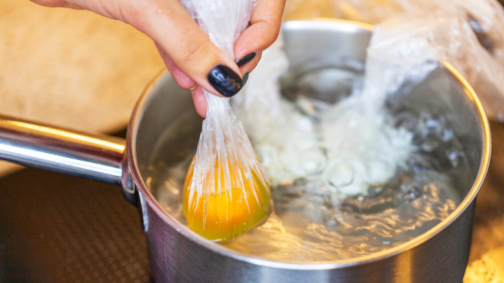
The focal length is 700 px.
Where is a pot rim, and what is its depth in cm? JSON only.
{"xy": [315, 263], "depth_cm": 29.5}
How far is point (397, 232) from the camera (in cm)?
38.7
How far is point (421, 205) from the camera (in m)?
0.40
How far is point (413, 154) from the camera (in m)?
0.44
